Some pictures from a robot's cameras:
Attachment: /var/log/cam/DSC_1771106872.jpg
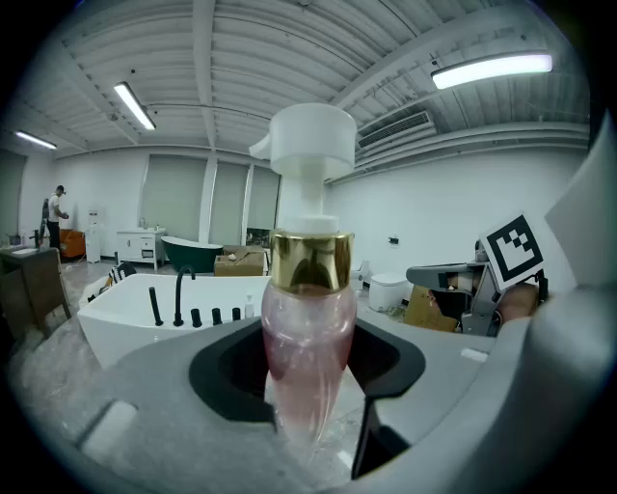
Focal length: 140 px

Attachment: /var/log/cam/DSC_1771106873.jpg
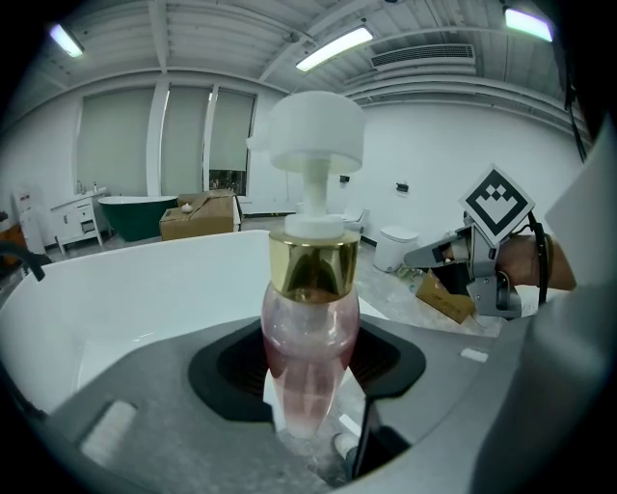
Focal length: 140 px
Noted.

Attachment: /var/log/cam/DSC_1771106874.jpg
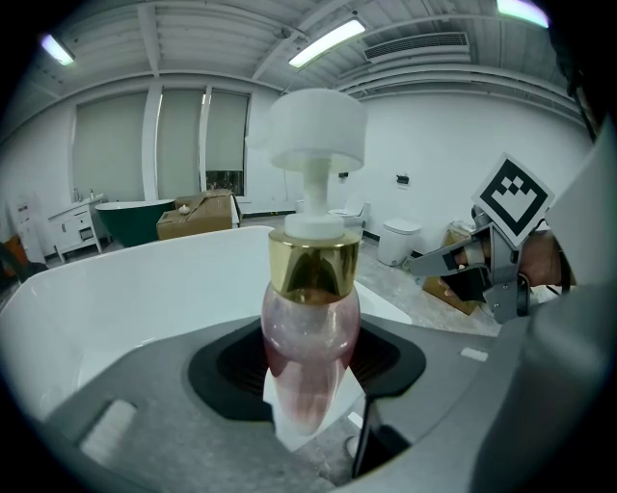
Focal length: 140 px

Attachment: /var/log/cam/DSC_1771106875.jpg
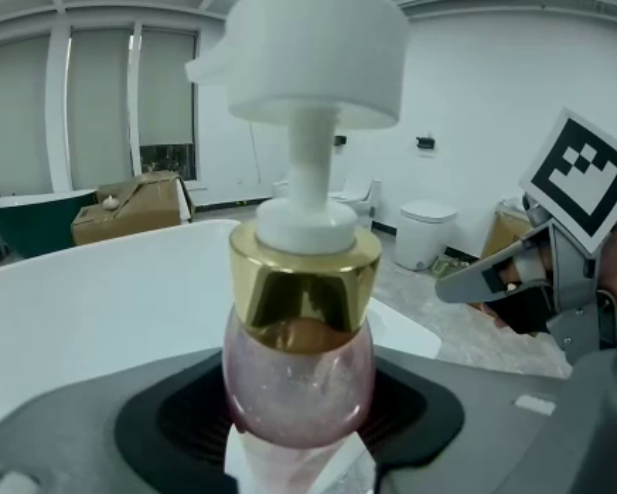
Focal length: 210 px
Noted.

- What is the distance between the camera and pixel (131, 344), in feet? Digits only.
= 1.8
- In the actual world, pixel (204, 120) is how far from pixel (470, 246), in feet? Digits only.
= 11.6
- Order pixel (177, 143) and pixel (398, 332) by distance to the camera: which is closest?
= pixel (398, 332)
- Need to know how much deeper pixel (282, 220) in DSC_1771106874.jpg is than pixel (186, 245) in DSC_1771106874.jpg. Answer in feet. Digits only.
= 8.3
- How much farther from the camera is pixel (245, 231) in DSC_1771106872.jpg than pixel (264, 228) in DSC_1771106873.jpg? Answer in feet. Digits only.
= 3.0
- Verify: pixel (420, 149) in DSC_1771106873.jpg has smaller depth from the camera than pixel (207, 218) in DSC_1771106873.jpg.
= no
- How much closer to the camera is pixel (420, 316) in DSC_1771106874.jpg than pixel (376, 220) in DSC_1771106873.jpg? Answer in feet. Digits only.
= 4.8
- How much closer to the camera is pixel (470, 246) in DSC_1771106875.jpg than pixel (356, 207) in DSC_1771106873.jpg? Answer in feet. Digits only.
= 1.4
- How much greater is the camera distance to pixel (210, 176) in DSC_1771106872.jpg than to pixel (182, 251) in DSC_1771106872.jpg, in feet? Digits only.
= 2.0
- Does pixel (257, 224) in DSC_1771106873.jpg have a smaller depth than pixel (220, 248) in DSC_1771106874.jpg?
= no
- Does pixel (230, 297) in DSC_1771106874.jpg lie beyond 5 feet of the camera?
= no
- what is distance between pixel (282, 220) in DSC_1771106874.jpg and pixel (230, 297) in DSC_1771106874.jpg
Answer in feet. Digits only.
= 8.2
